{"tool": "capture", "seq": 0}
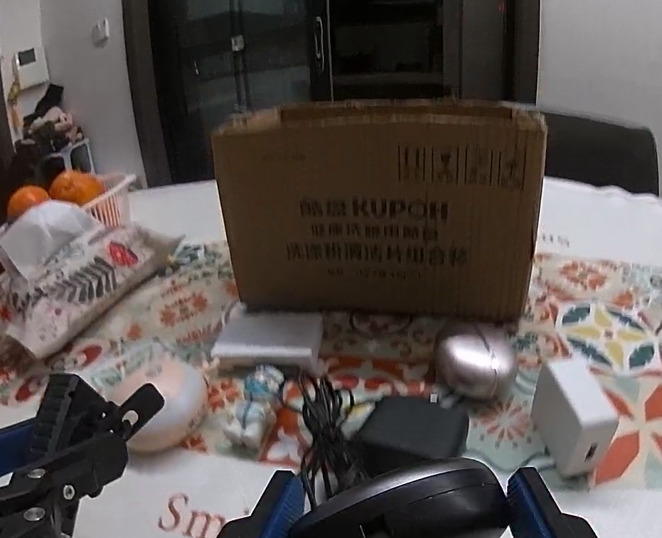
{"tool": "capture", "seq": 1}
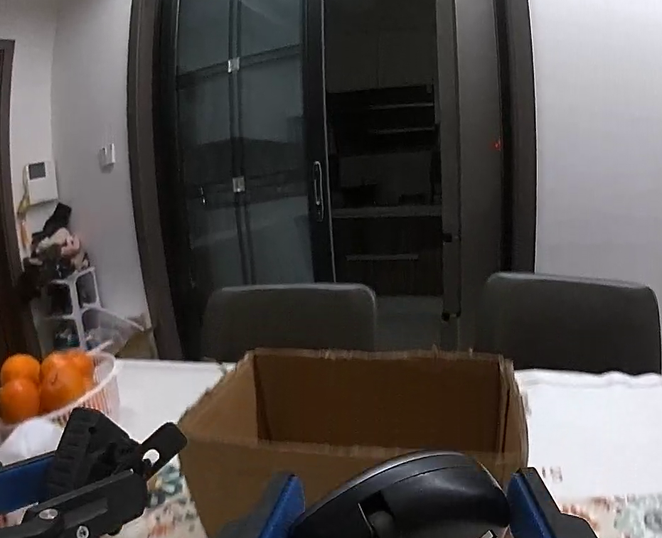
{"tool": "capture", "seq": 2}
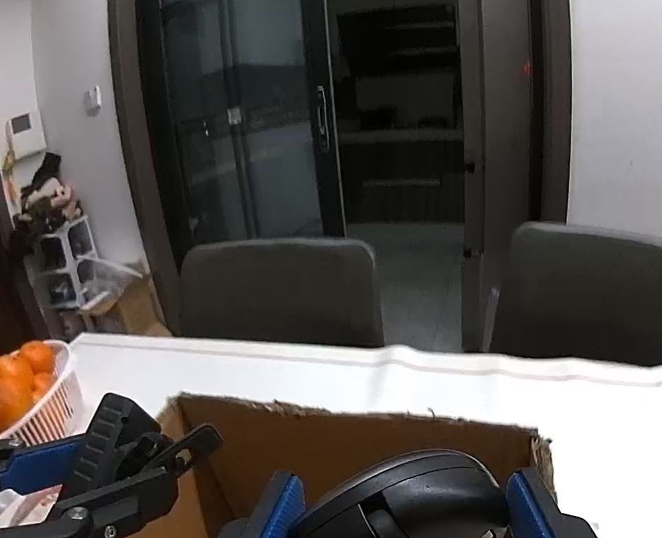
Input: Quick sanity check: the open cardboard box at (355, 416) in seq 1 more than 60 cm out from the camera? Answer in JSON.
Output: {"estimate": false}
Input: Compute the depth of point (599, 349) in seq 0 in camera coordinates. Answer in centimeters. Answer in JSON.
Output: {"estimate_cm": 27}
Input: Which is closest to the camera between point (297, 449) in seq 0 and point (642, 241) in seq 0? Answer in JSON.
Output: {"estimate": "point (297, 449) in seq 0"}
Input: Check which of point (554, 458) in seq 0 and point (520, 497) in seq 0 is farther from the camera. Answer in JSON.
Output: {"estimate": "point (554, 458) in seq 0"}
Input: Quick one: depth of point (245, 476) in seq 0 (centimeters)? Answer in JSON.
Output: {"estimate_cm": 22}
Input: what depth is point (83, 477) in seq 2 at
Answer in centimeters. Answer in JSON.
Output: {"estimate_cm": 14}
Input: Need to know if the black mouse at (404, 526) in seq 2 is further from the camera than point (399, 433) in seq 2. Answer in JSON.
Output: {"estimate": false}
